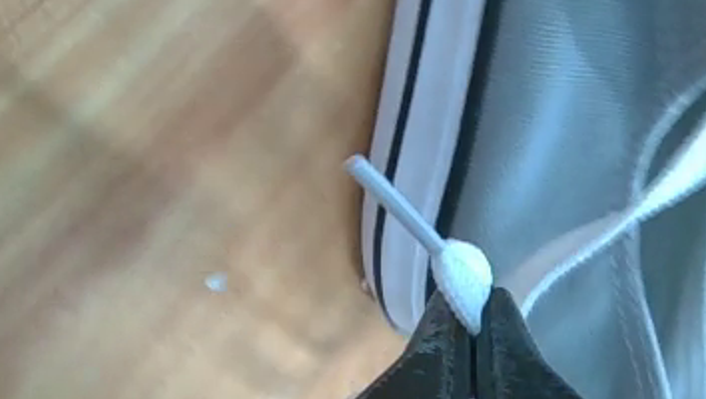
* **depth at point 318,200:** 19 centimetres
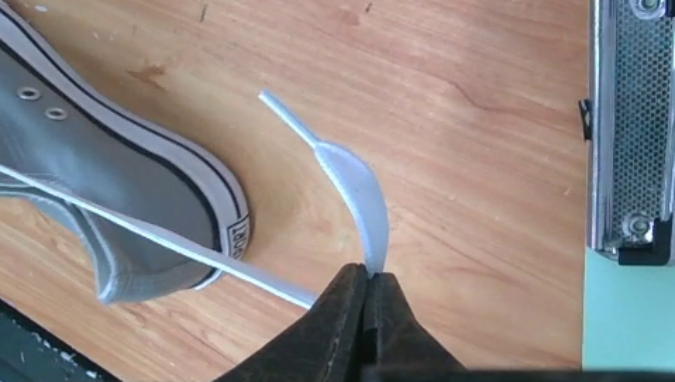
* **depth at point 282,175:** 27 centimetres
